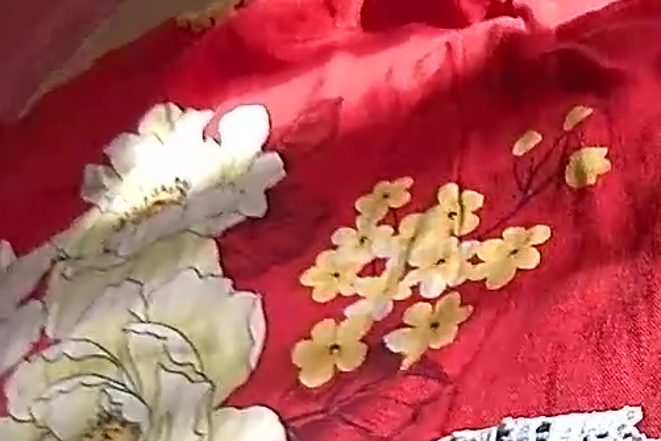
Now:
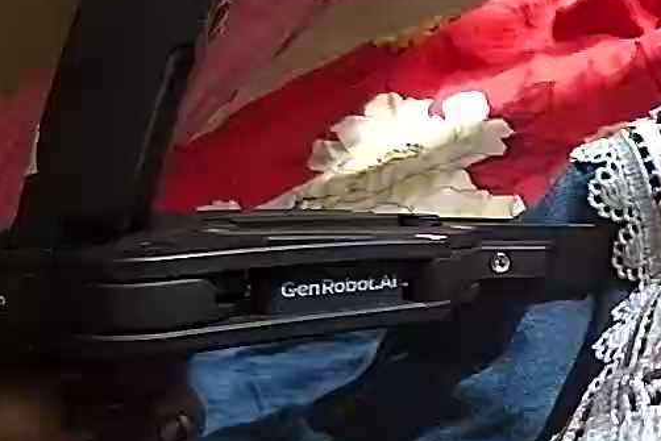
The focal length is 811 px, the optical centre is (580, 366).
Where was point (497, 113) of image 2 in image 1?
[273, 143]
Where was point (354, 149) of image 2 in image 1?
[126, 178]
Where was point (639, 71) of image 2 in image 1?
[441, 93]
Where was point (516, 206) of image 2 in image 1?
[256, 314]
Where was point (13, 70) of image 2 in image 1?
out of view
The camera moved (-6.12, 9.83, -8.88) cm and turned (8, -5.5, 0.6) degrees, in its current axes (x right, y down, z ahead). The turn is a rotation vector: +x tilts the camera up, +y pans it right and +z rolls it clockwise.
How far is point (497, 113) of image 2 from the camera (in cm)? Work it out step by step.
In image 1: (273, 143)
Lens distortion: too large to triangulate
Depth by eye ≈ 46.8 cm
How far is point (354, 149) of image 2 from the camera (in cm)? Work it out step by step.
In image 1: (126, 178)
Lens distortion: too large to triangulate
Depth by eye ≈ 49.3 cm
